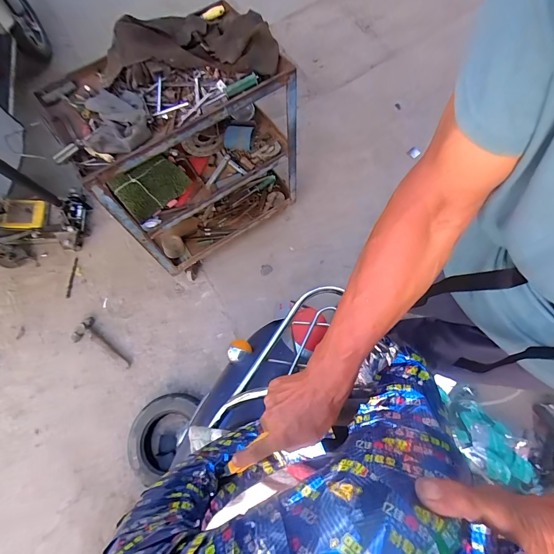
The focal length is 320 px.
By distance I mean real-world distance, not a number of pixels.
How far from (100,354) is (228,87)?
119.1cm

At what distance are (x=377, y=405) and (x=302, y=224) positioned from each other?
1.25 meters

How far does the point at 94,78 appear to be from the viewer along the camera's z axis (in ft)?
3.16

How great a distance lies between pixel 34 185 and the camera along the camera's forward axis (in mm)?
1254

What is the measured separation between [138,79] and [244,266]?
79.5 cm

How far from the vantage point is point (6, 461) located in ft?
4.41

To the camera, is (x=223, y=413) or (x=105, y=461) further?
(x=105, y=461)

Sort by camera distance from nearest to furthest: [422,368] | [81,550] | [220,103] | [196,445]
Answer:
1. [422,368]
2. [196,445]
3. [220,103]
4. [81,550]

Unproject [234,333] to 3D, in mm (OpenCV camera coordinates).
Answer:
(-187, 248, 1407)

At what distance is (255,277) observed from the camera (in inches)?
57.92

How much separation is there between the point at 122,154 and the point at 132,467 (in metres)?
1.11

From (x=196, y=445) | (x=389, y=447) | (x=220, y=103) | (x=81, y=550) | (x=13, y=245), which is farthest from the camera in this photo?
(x=13, y=245)

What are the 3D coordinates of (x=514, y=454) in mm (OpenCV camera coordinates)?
(807, 605, 1097)

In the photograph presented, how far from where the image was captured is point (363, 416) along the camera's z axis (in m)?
0.36

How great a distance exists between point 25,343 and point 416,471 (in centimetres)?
176.0

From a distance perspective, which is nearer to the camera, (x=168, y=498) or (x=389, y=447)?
(x=389, y=447)

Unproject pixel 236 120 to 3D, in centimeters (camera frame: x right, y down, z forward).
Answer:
(-15.3, -58.5, 120.9)

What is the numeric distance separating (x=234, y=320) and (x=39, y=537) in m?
1.09

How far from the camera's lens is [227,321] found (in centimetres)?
141.3

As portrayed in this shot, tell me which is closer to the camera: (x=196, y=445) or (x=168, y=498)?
(x=168, y=498)

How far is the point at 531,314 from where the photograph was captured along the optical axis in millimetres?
414

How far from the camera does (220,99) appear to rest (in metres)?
0.90

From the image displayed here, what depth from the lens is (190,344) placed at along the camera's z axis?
139.4 cm
